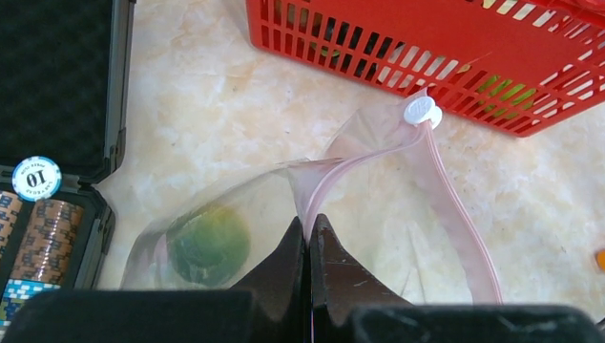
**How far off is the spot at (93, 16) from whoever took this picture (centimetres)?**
~35.3 centimetres

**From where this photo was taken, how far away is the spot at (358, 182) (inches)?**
~19.0 inches

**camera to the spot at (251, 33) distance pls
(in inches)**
~19.6 inches

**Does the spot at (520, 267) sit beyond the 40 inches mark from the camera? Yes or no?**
no

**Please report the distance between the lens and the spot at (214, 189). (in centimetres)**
~44.6 centimetres

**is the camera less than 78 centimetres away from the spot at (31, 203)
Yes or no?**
yes

